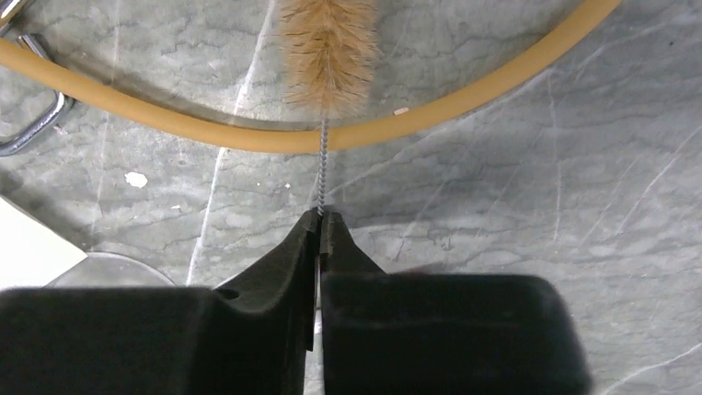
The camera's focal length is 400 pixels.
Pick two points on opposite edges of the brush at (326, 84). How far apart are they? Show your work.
True size ≈ 2.6 cm
Edge pixels: (286, 84), (369, 84)
Size in the image = 369 - 286 = 83 px
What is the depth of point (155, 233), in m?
0.158
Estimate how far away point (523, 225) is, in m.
0.150
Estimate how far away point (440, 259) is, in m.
0.160
